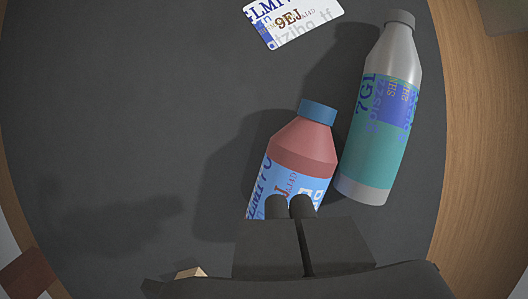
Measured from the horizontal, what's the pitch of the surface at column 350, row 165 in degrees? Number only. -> 64
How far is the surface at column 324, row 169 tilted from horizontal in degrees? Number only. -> 30
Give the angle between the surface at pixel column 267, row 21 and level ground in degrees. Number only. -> 0
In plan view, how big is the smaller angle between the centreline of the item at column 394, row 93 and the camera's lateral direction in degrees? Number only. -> 77
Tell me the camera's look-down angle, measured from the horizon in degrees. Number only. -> 77
